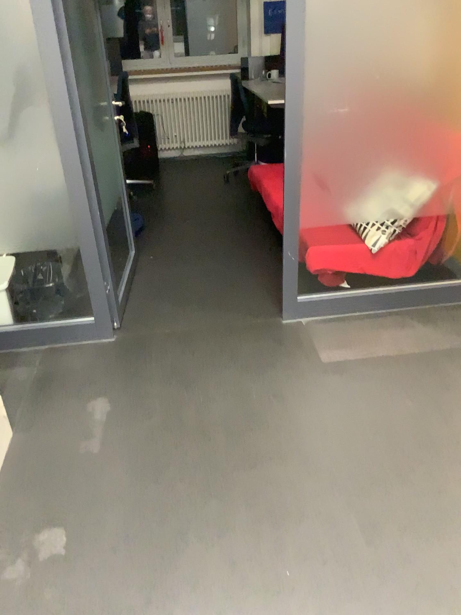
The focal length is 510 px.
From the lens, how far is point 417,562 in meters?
1.50

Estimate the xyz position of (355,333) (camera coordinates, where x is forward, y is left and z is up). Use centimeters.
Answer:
(259, -64, -17)

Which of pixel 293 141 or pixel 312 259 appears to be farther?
pixel 312 259

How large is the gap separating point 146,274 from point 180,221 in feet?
3.37

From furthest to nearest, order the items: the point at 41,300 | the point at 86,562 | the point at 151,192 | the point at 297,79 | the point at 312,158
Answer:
the point at 151,192 → the point at 41,300 → the point at 312,158 → the point at 297,79 → the point at 86,562

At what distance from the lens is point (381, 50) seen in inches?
84.9

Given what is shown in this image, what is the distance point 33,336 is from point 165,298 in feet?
2.58

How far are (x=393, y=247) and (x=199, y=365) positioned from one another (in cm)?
119

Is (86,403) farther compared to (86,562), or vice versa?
(86,403)

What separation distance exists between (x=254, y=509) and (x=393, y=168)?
165 centimetres

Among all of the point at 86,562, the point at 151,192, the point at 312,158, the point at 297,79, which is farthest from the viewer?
the point at 151,192

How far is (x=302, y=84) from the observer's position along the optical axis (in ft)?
7.19

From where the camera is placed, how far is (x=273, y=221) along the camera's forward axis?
3.49 m

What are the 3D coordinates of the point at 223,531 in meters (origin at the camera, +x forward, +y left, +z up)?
(1.62, 0.02, -0.73)

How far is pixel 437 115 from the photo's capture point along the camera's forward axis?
7.68 feet

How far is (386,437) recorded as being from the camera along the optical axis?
1.95 m

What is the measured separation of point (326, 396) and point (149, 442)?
767 mm

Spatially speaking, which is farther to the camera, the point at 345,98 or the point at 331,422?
the point at 345,98

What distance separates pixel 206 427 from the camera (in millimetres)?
2047

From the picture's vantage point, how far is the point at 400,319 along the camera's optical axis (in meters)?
2.68

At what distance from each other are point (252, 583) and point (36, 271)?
1.81 meters

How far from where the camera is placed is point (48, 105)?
2.09m

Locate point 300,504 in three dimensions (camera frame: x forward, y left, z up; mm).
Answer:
(1697, -235, -678)
